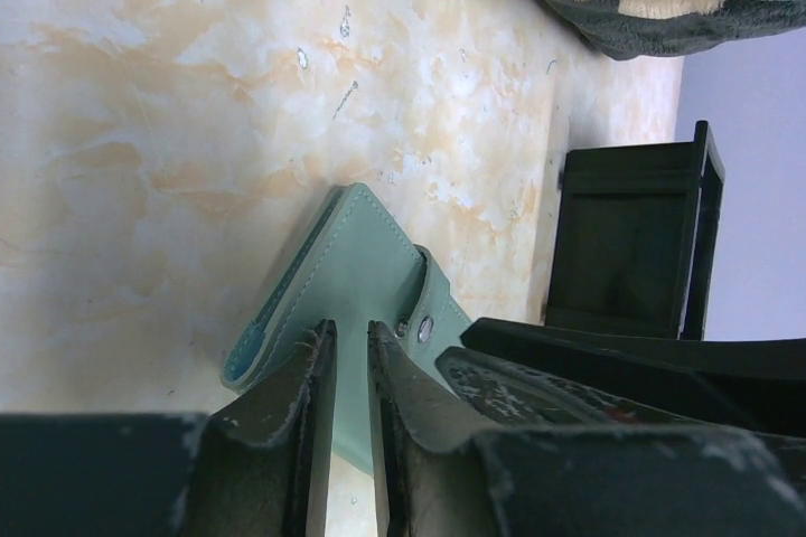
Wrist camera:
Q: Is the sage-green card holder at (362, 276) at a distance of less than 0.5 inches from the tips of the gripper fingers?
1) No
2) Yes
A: 1) No
